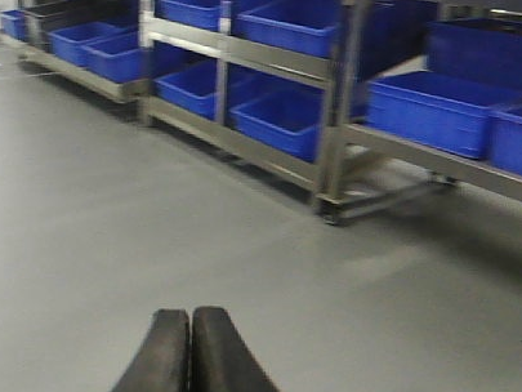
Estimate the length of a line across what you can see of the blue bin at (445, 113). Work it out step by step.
Physical size ≈ 40.9 cm
Edges: (370, 96), (489, 124)
Apparent size = sqrt((489 - 370)^2 + (124 - 96)^2) = 122 px
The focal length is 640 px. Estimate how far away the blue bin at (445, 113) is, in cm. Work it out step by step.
Depth = focal length * physical size / apparent size = 640 * 40.9 / 122 = 214.6 cm
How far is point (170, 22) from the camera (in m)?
3.06
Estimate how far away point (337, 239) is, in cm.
228.5
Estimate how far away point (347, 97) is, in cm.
222.3
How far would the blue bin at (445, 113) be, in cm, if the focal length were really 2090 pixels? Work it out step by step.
Depth = focal length * physical size / apparent size = 2090 * 40.9 / 122 = 700.7 cm
